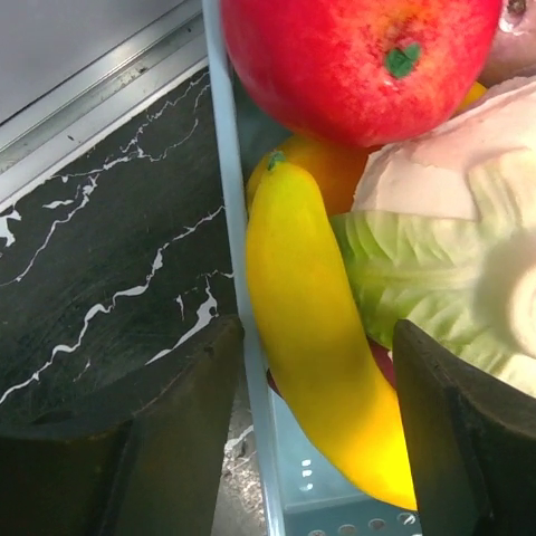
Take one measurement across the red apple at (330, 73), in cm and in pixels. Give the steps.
Physical size ≈ 6.4 cm
Edge pixels: (238, 73), (479, 73)
Size in the image = 479 − 238 = 241 px
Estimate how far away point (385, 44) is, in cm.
11.2
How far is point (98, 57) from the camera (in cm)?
21.1
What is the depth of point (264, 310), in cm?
13.5
